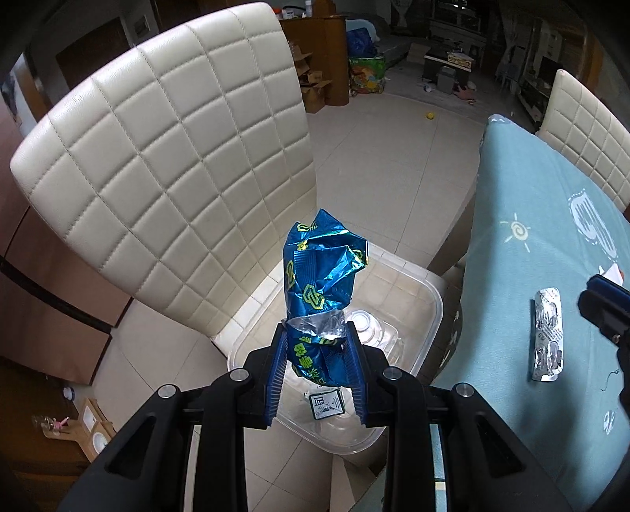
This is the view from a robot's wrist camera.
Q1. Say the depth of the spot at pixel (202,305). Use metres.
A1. 0.387 m

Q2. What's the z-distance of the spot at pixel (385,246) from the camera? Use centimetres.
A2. 107.1 cm

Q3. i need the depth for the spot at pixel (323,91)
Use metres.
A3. 1.647 m

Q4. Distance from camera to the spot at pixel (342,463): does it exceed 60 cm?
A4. no

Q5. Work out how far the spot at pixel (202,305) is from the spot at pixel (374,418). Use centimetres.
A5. 38.8 cm

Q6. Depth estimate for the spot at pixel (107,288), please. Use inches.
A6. 34.5 in

